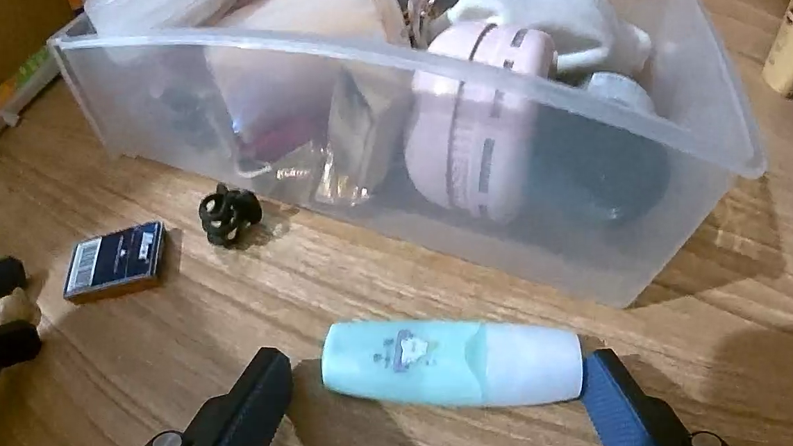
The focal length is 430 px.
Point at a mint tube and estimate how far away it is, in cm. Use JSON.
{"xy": [452, 363], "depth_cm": 10.7}
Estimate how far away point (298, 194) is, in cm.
14.8
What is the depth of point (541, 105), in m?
0.08
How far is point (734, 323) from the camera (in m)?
0.13
